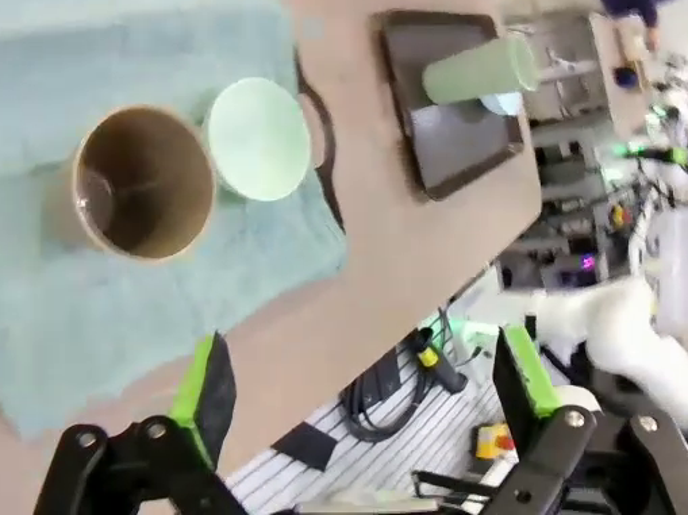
Question: What's the real length of the sage green cup at pixel column 499, row 65, longest dimension, in cm? Round it.
Answer: It comes to about 17 centimeters.

Question: Length of the straight line joining the mint green bowl at pixel column 256, row 130 and the sage green cup at pixel column 499, row 65, in cm? Round it.
Answer: They're about 37 centimeters apart.

Question: How much distance separates the camera from the mint green bowl at pixel column 256, row 130, in cm? Round it.
Answer: Looks like 44 centimeters.

Question: Could you tell me the width of the sage green cup at pixel column 499, row 65, in cm? Round it.
Answer: I'd put it at 7 centimeters.

